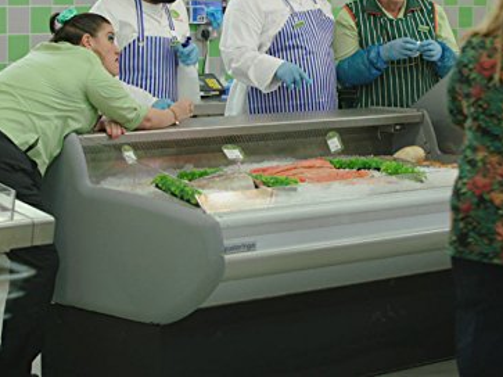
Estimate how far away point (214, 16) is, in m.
7.352
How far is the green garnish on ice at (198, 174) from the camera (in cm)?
438.1
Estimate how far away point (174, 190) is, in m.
4.055
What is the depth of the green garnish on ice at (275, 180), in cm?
429.3
